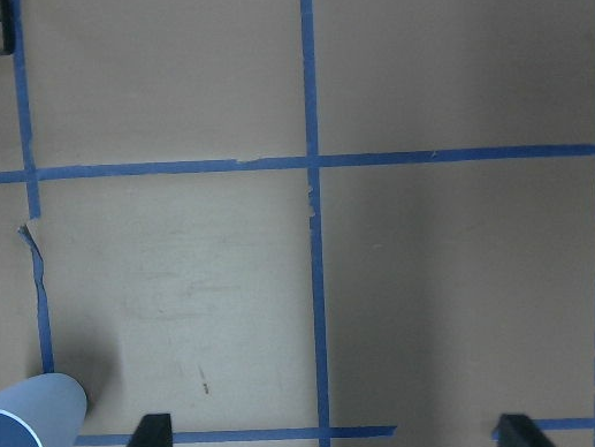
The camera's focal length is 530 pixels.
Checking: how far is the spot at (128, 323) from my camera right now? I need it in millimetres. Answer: About 439 mm.
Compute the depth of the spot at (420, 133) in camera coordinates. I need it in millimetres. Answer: Around 416 mm.
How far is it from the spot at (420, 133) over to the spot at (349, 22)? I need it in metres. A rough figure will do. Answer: Best guess: 0.10 m.
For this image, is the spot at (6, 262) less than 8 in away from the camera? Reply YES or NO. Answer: NO
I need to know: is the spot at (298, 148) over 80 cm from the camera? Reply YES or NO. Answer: NO
